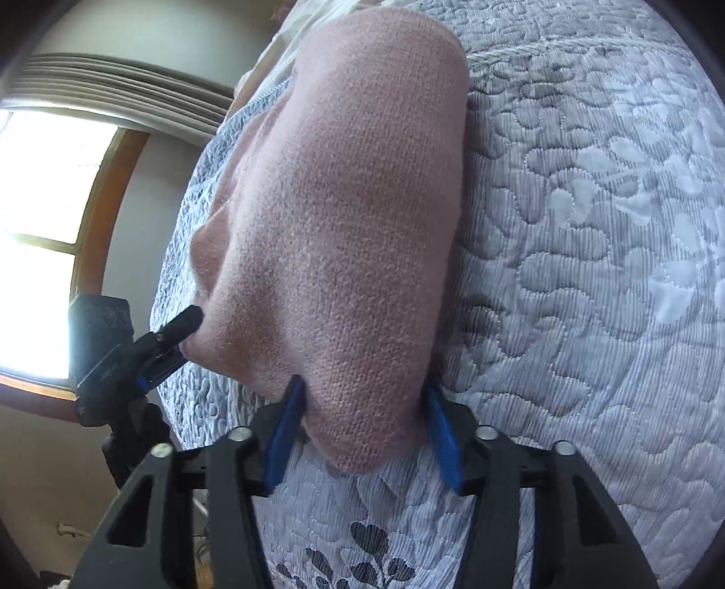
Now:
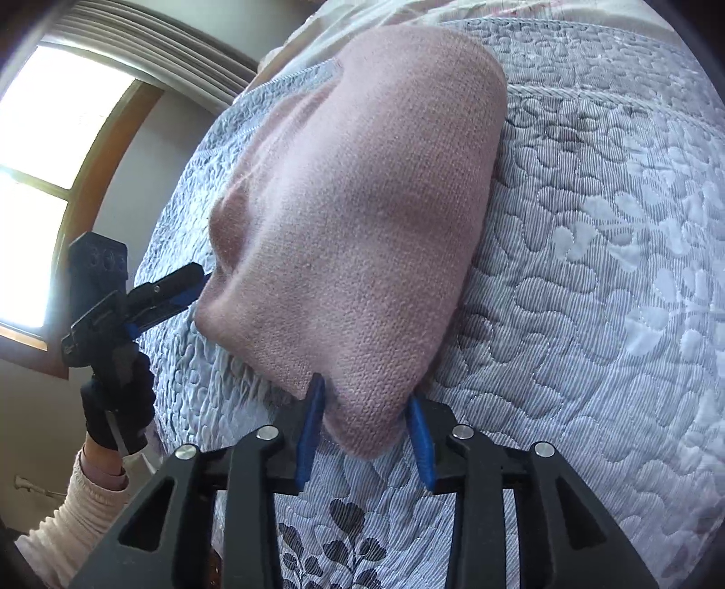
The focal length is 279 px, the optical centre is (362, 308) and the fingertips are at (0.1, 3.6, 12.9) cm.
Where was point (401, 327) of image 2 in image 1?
[374, 327]
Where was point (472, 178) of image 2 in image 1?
[433, 142]
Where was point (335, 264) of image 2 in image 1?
[294, 266]
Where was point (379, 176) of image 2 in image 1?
[323, 161]
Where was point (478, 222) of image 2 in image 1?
[452, 192]
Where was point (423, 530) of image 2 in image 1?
[450, 547]
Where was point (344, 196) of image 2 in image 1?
[292, 189]
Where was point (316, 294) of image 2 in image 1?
[284, 301]
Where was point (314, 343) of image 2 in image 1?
[294, 352]
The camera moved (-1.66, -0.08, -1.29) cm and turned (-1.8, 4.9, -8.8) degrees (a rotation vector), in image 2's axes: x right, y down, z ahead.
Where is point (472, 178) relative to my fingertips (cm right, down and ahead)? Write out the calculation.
Same point in image 1: (433, 142)
Lens distortion: too large to triangulate
Depth ≈ 10.9 cm
Right of the camera ≈ 5.0 cm
Down from the camera ≈ -5.9 cm
Offset = (right, down, depth) - fingertips = (5.0, -5.9, 10.9) - (0.1, 3.6, 12.9) = (4.9, -9.5, -2.0) cm
Between the fingers? no
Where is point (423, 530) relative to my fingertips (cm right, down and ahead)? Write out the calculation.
Same point in image 1: (450, 547)
Lens distortion: significant, but it mostly cancels in the depth
Without the rotation = (450, 547) rotated by (1.8, -4.9, 8.8) degrees = (388, 537)
Shift in x = 388 - 423 = -35 px
Pixels from centre = 388 - 362 = 26 px
Depth = (focal length * move right - pixels from centre * move ahead) / shift = (279 * (-1.66) - 26 * (-1.29)) / (-35) = (-463.14 - (-33.54)) / (-35) = -429.6 / (-35) = 12.3 cm
Right of the camera ≈ 3.6 cm
Down from the camera ≈ 13.1 cm
Offset = (right, down, depth) - fingertips = (3.6, 13.1, 12.3) - (0.1, 3.6, 12.9) = (3.5, 9.5, -0.6) cm
Between the fingers? no
